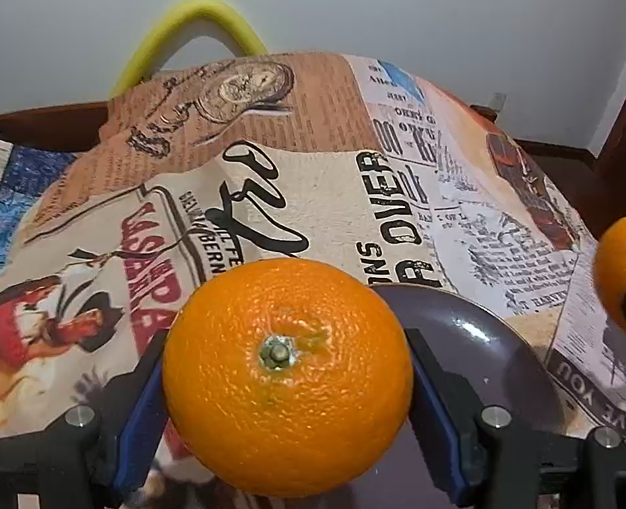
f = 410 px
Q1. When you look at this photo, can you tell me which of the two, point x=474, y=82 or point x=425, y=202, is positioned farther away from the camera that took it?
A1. point x=474, y=82

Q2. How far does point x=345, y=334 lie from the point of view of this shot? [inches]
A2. 3.6 inches

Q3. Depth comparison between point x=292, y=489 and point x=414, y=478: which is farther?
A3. point x=414, y=478

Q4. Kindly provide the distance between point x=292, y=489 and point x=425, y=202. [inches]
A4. 14.7 inches

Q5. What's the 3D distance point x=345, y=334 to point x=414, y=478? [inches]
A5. 6.2 inches

